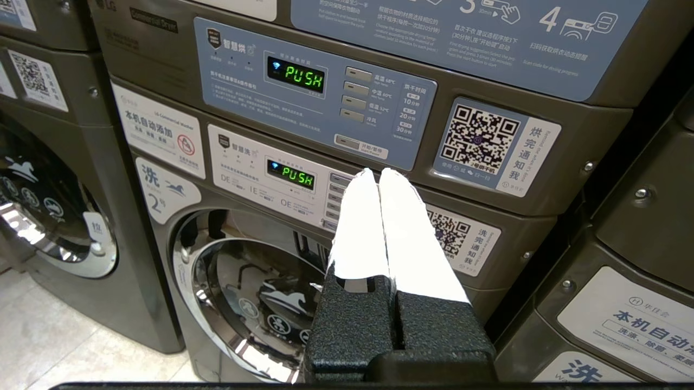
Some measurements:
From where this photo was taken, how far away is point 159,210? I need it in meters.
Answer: 0.657 meters
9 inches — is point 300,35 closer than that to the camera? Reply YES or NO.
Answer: NO
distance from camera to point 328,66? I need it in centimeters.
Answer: 35.8 centimeters
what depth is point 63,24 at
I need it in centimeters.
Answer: 53.0 centimeters
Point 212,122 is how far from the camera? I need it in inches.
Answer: 18.4 inches
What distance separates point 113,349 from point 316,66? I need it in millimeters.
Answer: 1261 millimeters
